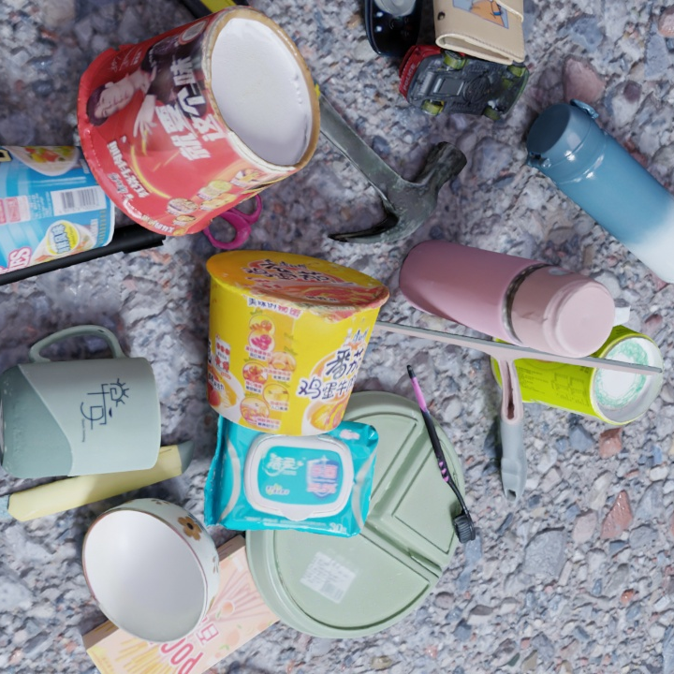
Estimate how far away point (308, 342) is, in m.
0.60
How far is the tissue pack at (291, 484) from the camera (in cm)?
68.1
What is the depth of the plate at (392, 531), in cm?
76.5
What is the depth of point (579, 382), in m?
0.72
